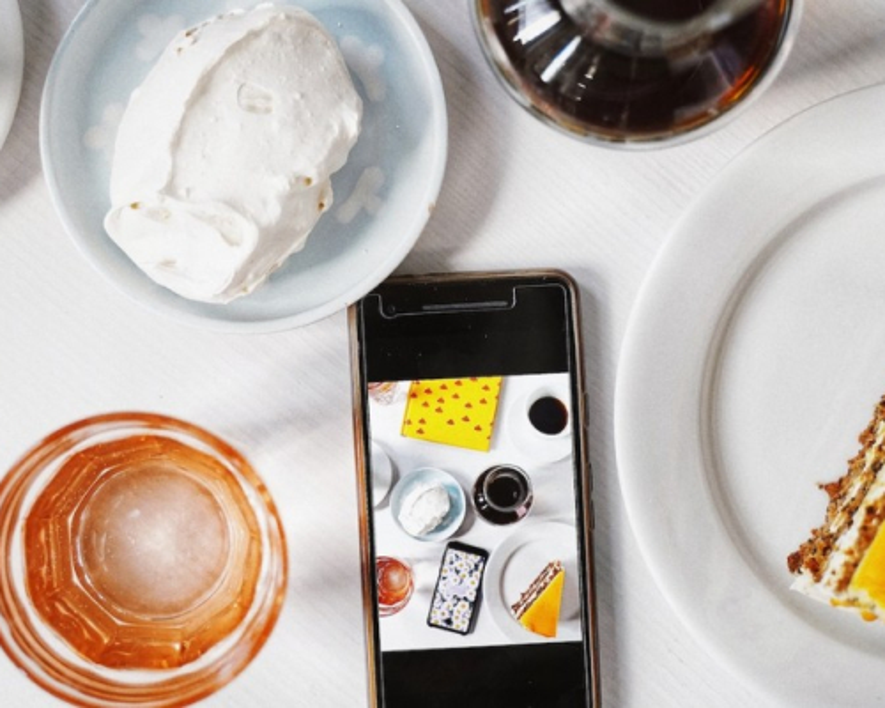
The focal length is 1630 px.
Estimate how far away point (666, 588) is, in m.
0.525
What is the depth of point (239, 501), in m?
0.527
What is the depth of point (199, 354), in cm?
54.1
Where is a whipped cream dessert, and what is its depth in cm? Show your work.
Pixel: (232, 153)
Edge pixels: (161, 284), (303, 11)
Apparent size = sqrt((303 - 161)^2 + (284 - 11)^2) = 308 px
Physical size ≈ 9.3 cm
Distance = focal length * physical size / apparent size = 1630 * 9.3 / 308 = 49.2 cm
